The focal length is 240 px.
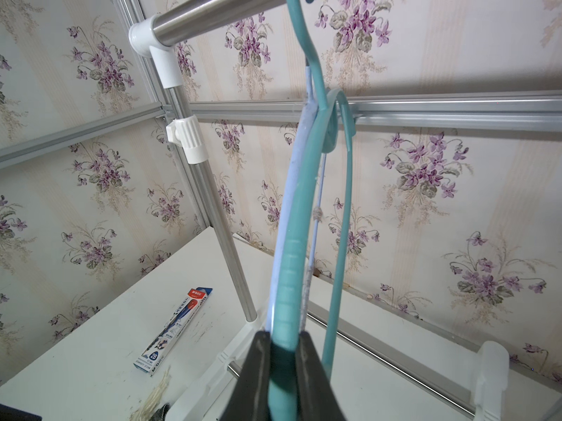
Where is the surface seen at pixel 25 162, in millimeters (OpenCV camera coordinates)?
(-536, -93, 487)

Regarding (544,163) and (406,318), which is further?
(406,318)

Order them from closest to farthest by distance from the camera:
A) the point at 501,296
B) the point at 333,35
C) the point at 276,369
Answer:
the point at 276,369
the point at 333,35
the point at 501,296

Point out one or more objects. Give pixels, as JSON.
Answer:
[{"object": "pale lilac hanger", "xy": [294, 174]}]

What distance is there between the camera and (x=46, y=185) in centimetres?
52.0

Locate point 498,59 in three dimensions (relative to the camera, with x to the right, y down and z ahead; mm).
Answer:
(245, -160, 269)

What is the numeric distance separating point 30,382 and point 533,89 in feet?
3.108

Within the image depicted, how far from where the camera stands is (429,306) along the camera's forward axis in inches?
18.42

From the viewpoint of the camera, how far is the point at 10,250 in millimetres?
496

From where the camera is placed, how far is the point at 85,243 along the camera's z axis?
0.601m

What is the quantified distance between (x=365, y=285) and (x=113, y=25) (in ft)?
2.658

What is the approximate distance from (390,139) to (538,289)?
0.296 meters

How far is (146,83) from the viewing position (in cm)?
61.8

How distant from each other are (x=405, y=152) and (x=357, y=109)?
104 millimetres

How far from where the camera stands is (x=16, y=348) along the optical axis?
0.537m

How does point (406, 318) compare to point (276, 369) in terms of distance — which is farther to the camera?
point (406, 318)

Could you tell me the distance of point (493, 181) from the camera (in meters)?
0.326

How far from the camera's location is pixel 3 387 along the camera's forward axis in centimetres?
48.3
